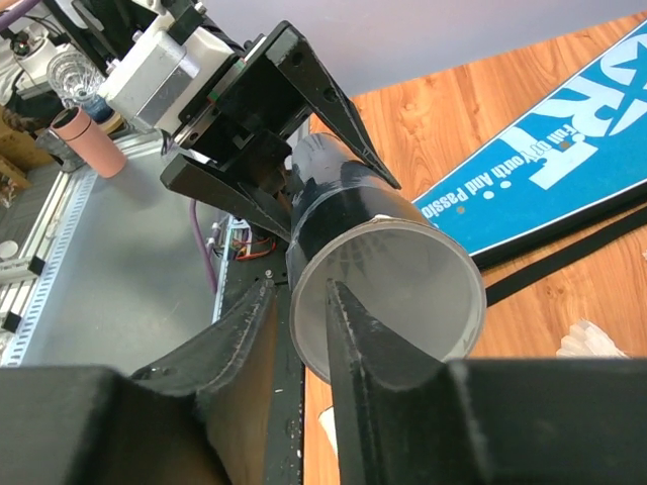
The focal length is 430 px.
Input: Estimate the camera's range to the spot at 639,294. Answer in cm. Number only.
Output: 42.9
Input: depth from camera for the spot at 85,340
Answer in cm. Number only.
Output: 62.6
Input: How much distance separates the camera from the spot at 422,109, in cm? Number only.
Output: 67.0
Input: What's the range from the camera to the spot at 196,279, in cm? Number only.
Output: 62.1
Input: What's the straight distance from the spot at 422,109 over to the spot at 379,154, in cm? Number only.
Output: 10.2
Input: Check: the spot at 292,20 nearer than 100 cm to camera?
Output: yes
